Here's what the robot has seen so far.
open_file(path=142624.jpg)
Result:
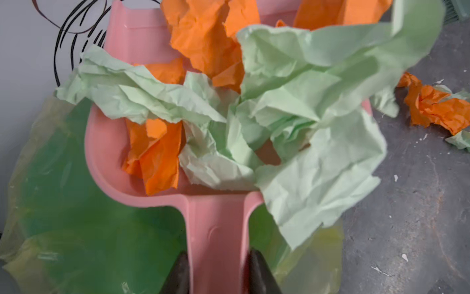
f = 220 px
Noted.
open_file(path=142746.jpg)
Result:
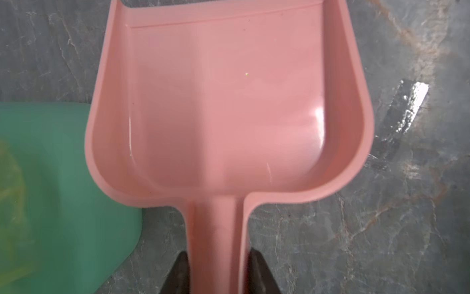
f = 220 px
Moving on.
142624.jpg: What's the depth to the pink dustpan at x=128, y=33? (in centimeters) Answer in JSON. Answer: {"result_cm": 14.6}
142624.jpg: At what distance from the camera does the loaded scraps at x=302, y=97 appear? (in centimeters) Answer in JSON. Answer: {"result_cm": 8.8}
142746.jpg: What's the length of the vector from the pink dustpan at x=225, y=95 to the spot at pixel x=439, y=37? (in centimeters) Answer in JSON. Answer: {"result_cm": 16.5}
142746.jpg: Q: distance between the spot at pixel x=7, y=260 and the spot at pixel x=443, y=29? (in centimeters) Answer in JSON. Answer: {"result_cm": 29.2}
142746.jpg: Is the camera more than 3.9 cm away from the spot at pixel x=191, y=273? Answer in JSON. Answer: {"result": true}
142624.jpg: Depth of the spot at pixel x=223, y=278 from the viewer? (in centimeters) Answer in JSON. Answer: {"result_cm": 8.7}
